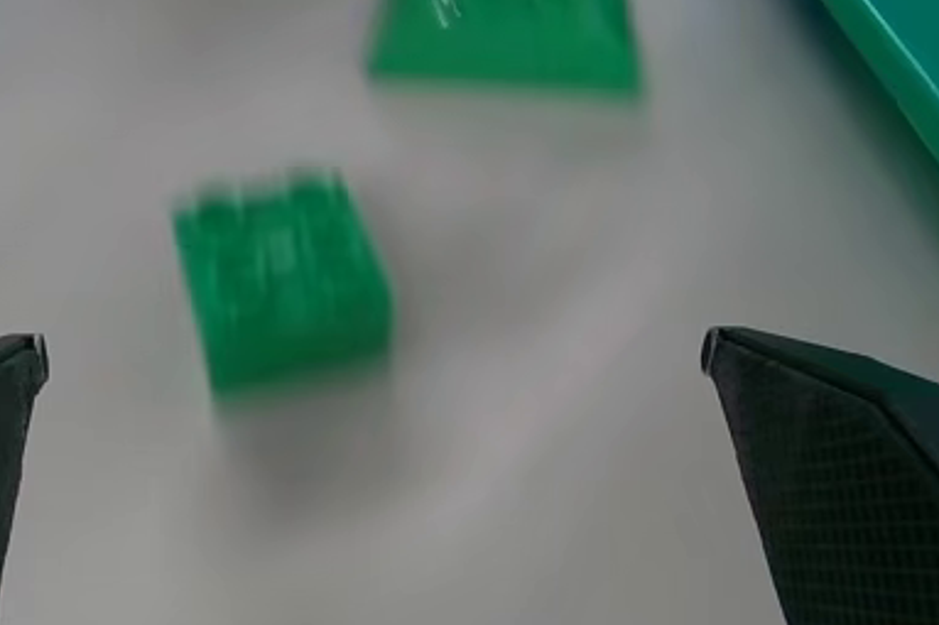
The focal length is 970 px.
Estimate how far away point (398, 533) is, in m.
0.150
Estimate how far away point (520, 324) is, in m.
0.176
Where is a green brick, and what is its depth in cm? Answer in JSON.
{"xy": [290, 297], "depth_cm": 15.9}
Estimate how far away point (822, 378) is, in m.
0.082
